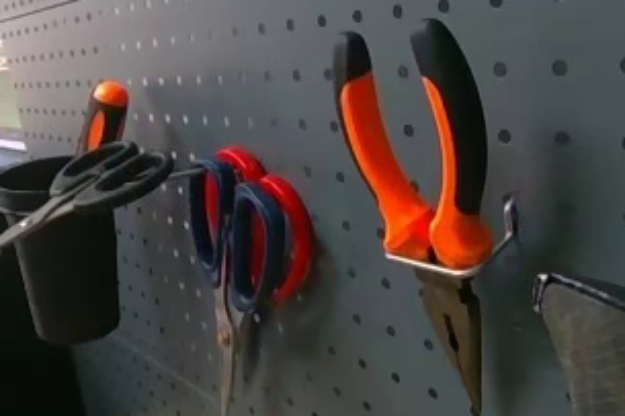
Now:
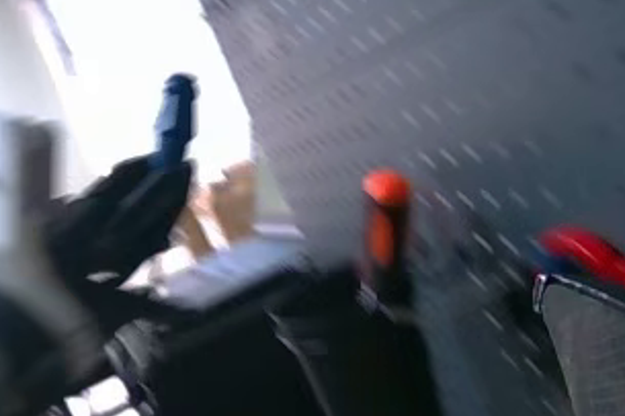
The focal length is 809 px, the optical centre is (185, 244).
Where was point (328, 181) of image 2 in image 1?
[58, 91]
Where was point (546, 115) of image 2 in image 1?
[234, 58]
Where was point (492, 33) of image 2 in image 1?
out of view
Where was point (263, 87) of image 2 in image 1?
out of view
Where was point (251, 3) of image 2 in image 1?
out of view
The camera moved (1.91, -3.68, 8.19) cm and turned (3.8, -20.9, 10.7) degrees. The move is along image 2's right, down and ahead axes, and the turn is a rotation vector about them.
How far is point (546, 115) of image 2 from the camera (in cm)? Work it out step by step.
In image 1: (234, 58)
Lens distortion: small
Corrected for the turn = (234, 58) rotated by (-3.8, 20.9, -10.7) degrees = (512, 65)
Shift in y = 65 - 115 = -50 px
Pixels from centre = 65 - 244 = -179 px
Depth = (focal length * move down - pixels from centre * move ahead) / shift = (809 * (-3.68) - (-179) * 8.19) / (-50) = (-2977.12 - (-1466.01)) / (-50) = -1511.11 / (-50) = 30.2 cm
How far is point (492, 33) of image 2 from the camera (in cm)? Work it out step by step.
In image 1: out of view, so can't triangulate
Depth ≈ 31.1 cm
